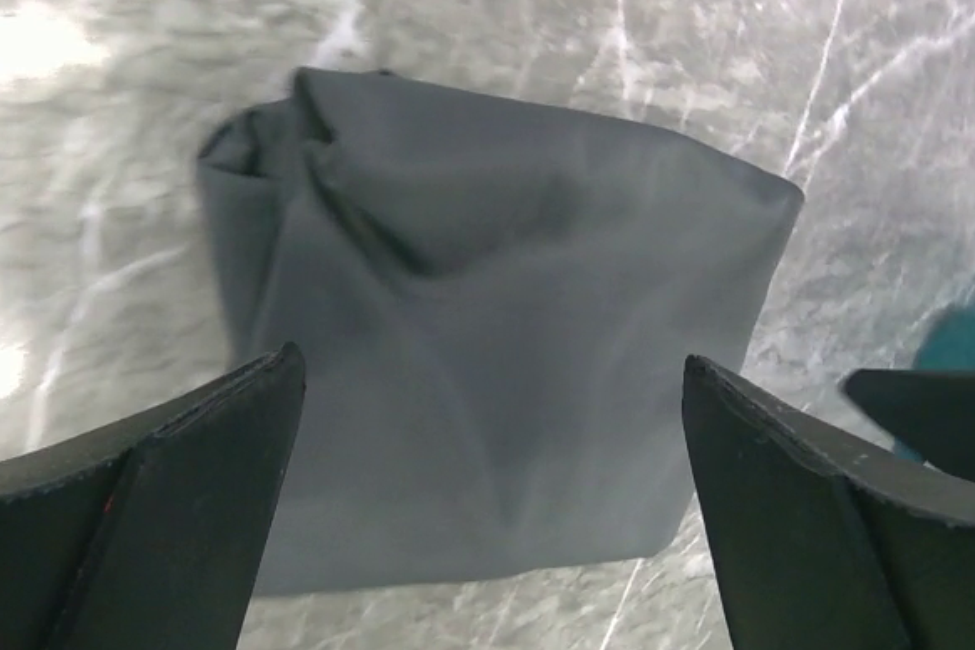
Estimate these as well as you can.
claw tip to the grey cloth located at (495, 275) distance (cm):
9.4
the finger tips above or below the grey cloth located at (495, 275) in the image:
below
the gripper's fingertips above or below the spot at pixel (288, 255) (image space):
below
